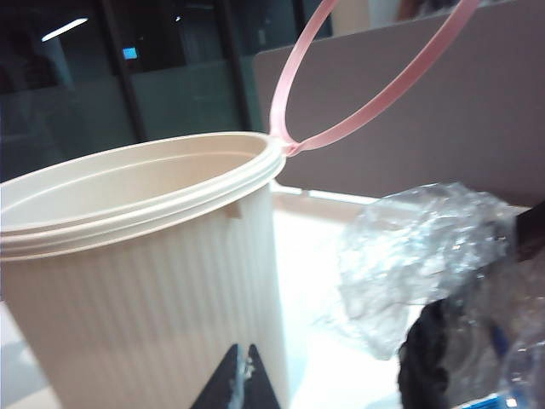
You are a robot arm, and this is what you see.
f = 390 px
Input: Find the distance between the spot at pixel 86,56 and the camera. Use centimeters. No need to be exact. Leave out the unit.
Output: 275
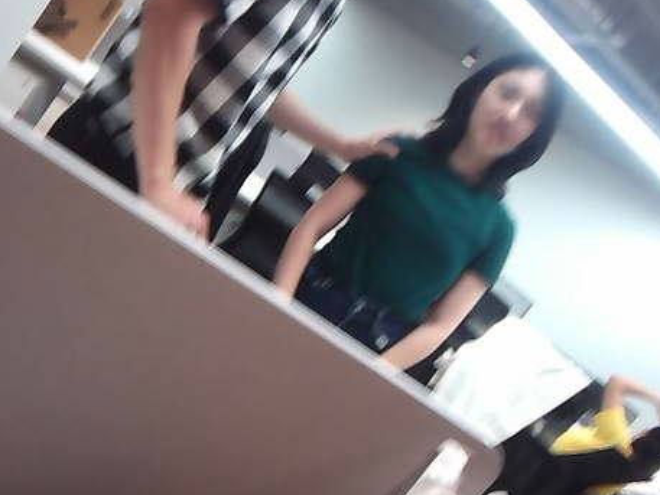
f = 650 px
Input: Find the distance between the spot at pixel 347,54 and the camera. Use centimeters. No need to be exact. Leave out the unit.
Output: 530
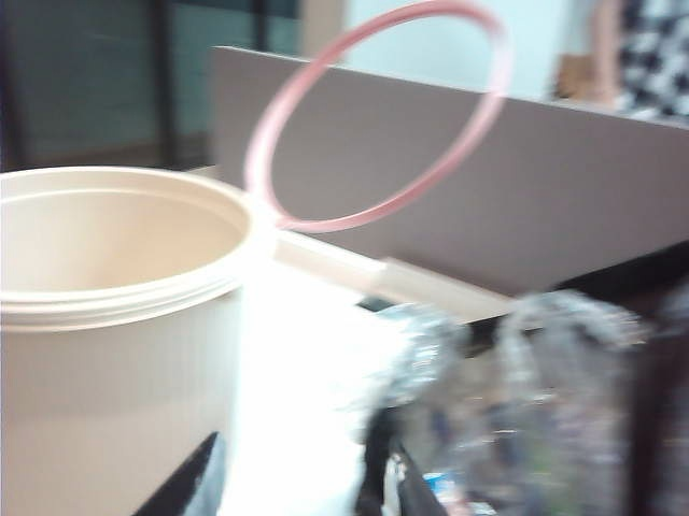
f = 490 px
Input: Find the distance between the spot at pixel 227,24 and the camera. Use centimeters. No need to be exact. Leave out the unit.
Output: 364
